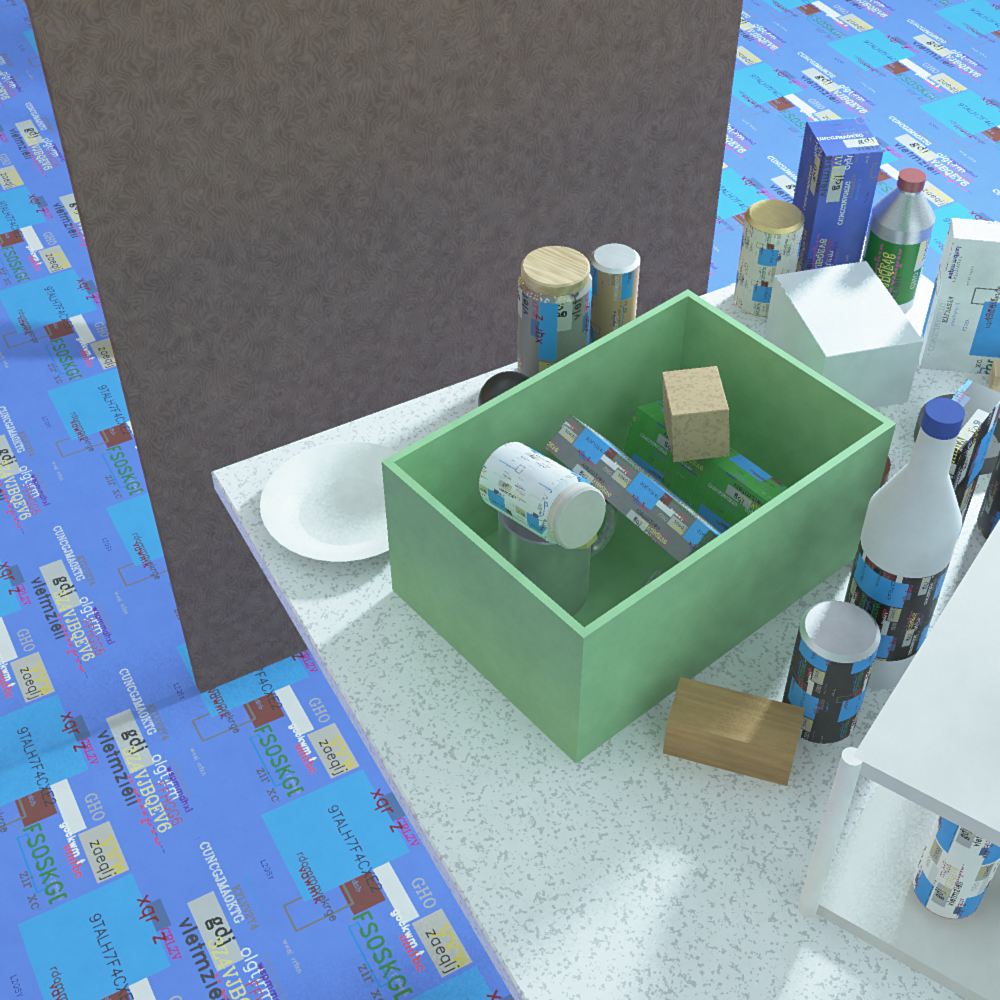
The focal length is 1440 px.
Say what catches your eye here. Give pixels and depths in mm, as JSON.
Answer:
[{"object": "box", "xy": [631, 489], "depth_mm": 1288}, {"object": "plate", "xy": [329, 502], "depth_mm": 1457}]

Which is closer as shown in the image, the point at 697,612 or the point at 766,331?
the point at 697,612

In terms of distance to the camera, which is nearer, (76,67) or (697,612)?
(697,612)

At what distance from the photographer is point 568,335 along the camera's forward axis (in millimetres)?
1509

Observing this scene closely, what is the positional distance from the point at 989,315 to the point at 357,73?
2.480 ft

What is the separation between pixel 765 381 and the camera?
1.391m

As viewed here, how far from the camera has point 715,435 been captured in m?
1.330

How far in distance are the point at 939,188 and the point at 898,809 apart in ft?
7.557

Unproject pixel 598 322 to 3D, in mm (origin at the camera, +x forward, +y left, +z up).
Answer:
(1566, -107, 193)

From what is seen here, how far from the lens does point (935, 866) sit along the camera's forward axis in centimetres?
108.7

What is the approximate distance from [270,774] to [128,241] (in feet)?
2.770

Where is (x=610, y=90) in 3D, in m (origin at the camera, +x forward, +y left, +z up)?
(1.858, -0.142, 0.528)

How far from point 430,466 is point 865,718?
446 mm

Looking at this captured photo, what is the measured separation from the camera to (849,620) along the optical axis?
119.3cm

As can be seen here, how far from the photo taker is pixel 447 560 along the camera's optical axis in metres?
1.247

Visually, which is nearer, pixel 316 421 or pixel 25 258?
pixel 316 421

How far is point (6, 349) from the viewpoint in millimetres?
2804

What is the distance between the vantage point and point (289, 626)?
2.220 m
